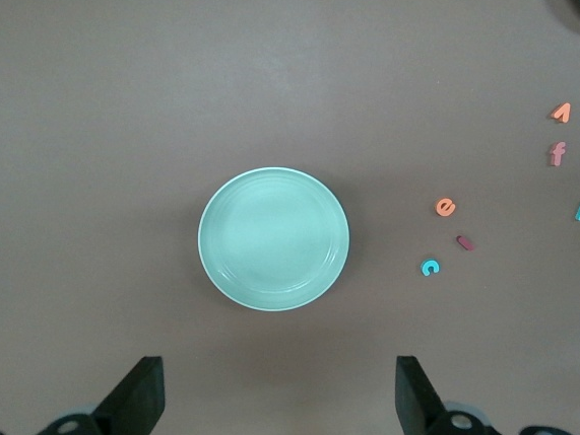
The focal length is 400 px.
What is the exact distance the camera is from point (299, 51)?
489 mm

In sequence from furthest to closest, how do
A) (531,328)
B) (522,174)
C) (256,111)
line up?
(531,328) > (522,174) > (256,111)

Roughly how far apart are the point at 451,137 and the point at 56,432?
20.82 inches

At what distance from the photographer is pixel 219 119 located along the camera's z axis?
504 millimetres

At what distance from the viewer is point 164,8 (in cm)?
47.2

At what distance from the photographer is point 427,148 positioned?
0.524 metres

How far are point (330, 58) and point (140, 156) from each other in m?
0.272

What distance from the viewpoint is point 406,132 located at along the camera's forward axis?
51.8 centimetres

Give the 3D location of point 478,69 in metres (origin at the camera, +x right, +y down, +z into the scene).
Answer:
(0.248, -0.195, 0.503)

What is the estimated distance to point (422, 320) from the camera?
581mm

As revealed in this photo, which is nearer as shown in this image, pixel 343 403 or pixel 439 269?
pixel 439 269

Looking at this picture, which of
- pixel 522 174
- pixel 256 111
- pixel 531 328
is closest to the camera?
pixel 256 111

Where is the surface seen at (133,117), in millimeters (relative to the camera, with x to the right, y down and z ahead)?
(-195, -126, 499)

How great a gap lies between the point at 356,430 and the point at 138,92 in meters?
0.588

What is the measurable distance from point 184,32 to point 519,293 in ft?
1.945

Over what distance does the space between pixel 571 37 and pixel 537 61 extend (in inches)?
2.05

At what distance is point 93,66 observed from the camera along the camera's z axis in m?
0.483

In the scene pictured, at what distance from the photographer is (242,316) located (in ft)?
1.858

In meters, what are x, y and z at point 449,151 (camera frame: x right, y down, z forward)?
(0.217, -0.090, 0.526)

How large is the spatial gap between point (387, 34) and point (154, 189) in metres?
0.358

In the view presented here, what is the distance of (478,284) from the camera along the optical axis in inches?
22.55

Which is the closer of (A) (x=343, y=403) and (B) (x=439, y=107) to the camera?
(B) (x=439, y=107)
